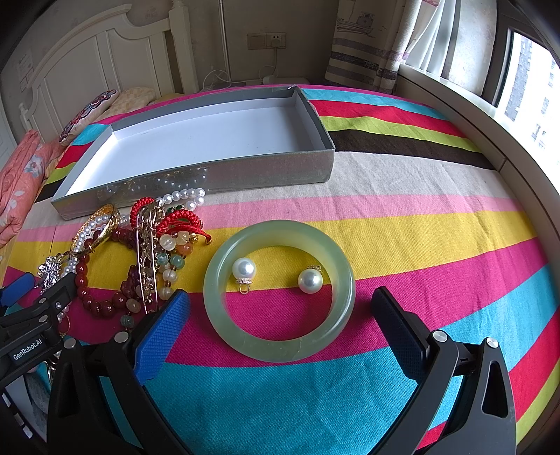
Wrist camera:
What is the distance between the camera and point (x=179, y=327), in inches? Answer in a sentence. Point (x=179, y=327) appears at a camera distance of 3.7 in.
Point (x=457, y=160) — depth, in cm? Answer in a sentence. From the viewpoint of this photo, point (x=457, y=160) is 20.6 cm away.
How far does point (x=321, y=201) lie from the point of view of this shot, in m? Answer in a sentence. From the viewpoint of this photo, point (x=321, y=201) is 0.156 m away.
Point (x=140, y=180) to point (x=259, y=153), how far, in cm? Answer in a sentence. Point (x=259, y=153) lies at a distance from point (x=140, y=180) of about 10.9 cm.
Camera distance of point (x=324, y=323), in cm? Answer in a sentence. The depth of point (x=324, y=323) is 8.9 cm.
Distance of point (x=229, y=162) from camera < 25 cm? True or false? True
